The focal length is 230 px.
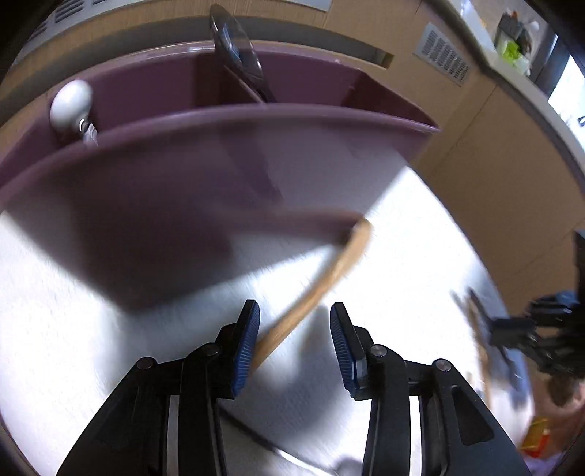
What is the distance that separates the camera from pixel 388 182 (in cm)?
10.8

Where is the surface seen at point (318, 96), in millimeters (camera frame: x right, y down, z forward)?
(15, -93, 115)

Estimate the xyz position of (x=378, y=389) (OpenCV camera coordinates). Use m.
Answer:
(0.027, 0.045, 0.057)

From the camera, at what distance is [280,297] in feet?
0.425

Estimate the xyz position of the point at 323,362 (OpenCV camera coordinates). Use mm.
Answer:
(17, 65, 116)

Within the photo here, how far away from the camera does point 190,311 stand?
11.1 cm

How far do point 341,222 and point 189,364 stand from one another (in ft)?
0.351

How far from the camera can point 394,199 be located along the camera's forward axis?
0.681 ft

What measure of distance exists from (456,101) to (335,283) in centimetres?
64.4

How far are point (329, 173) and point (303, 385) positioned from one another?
0.106 m

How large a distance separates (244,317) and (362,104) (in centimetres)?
14.6

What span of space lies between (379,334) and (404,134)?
0.119 metres

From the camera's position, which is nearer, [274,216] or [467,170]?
[274,216]

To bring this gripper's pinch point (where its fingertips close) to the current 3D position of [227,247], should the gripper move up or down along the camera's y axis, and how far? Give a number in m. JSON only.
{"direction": "up", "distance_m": 0.035}

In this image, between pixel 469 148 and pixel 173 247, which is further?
pixel 469 148

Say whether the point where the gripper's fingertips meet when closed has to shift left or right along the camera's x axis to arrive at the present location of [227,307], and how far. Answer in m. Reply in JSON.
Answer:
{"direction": "left", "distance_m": 0.036}

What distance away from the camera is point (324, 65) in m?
0.098

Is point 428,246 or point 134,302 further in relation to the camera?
point 428,246

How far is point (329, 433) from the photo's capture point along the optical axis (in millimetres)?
94

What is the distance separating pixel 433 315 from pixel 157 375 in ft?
0.612

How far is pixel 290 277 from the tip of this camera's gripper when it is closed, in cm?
1.8

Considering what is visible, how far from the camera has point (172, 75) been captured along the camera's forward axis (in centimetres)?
6.8

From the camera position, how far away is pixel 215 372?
68mm

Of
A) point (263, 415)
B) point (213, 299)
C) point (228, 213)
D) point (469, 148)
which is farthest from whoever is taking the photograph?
point (469, 148)

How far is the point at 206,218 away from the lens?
64mm

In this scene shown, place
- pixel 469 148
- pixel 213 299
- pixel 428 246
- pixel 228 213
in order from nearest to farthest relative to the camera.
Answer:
pixel 228 213 < pixel 213 299 < pixel 428 246 < pixel 469 148

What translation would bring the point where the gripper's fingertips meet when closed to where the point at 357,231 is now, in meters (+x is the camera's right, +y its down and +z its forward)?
(0.044, -0.046, 0.021)
